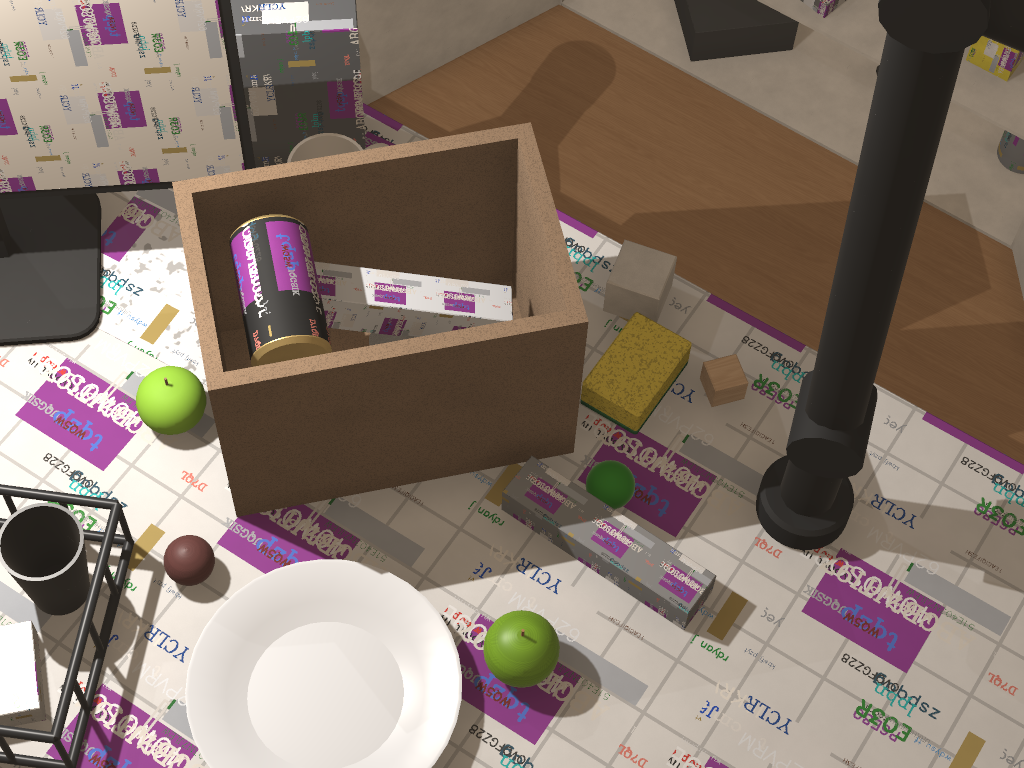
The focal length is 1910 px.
**Question:** What is the true 3D distance from the plate at 324,673 to the ball at 611,483?
A) 29 centimeters
B) 61 centimeters
**Answer:** A) 29 centimeters

**Question:** For the log: distance between the cube at 639,281 and point 219,163?
A) 69 centimeters
B) 216 centimeters
C) 122 centimeters
D) 39 centimeters
**Answer:** D) 39 centimeters

**Question:** From this vantage point, how far off is the plate at 324,673?
A) 158 centimeters
B) 325 centimeters
**Answer:** A) 158 centimeters

**Question:** How far away from the viewer does the ball at 611,483 sit?
A) 315 centimeters
B) 85 centimeters
C) 163 centimeters
D) 607 centimeters
**Answer:** C) 163 centimeters

**Question:** Distance of the cube at 639,281 from the lens?
A) 78 centimeters
B) 116 centimeters
C) 172 centimeters
D) 53 centimeters
**Answer:** C) 172 centimeters

**Question:** Could you estimate how far point 219,163 is from the camera?
A) 54 centimeters
B) 166 centimeters
C) 31 centimeters
D) 94 centimeters
**Answer:** B) 166 centimeters

**Question:** I want to know how far point 204,253 is from the camera.
A) 163 centimeters
B) 103 centimeters
C) 256 centimeters
D) 404 centimeters
**Answer:** A) 163 centimeters

**Question:** I'd like the distance from the camera to point 327,339.
A) 85 centimeters
B) 154 centimeters
**Answer:** B) 154 centimeters

